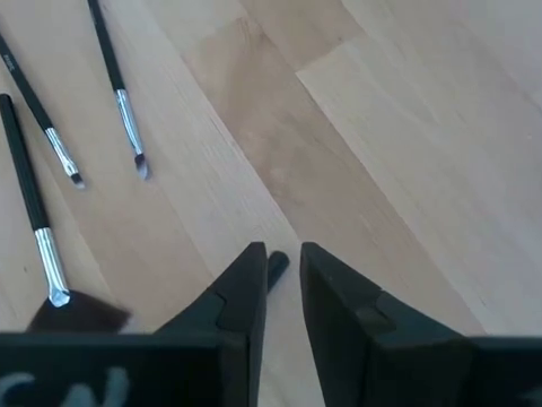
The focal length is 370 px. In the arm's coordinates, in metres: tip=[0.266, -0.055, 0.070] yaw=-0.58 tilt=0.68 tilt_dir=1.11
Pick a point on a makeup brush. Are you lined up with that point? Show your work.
Makeup brush: pixel (105, 40)
Spot straight below the gripper: (288, 288)
Gap right in the picture ≈ -0.101 m
Gap up in the picture ≈ 0.139 m
Picture right, in the arm's axes = (cos(yaw), sin(yaw)) = (cos(-0.58), sin(-0.58)) = (0.836, -0.548)
Picture up, in the arm's axes = (-sin(yaw), cos(yaw)) = (0.548, 0.836)
Move = gap right × picture right + gap up × picture up = -0.101 × (0.836, -0.548) + 0.139 × (0.548, 0.836) = (-0.008, 0.172) m
New position = tip + move = (0.266, -0.055) + (-0.008, 0.172) = (0.258, 0.117) m
Length of the move = √((-0.008)² + 0.172²) = 0.172 m
Lined up (within 0.02 m)? 0.172 ≥ 0.02, so no
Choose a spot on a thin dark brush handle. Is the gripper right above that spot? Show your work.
Thin dark brush handle: pixel (15, 136)
Spot straight below the gripper: (288, 288)
Gap right in the picture ≈ -0.146 m
Gap up in the picture ≈ 0.081 m
Picture right, in the arm's axes = (cos(yaw), sin(yaw)) = (cos(-0.58), sin(-0.58)) = (0.836, -0.548)
Picture up, in the arm's axes = (-sin(yaw), cos(yaw)) = (0.548, 0.836)
Move = gap right × picture right + gap up × picture up = -0.146 × (0.836, -0.548) + 0.081 × (0.548, 0.836) = (-0.078, 0.148) m
New position = tip + move = (0.266, -0.055) + (-0.078, 0.148) = (0.188, 0.093) m
Length of the move = √((-0.078)² + 0.148²) = 0.167 m
Lined up (within 0.02 m)? 0.167 ≥ 0.02, so no
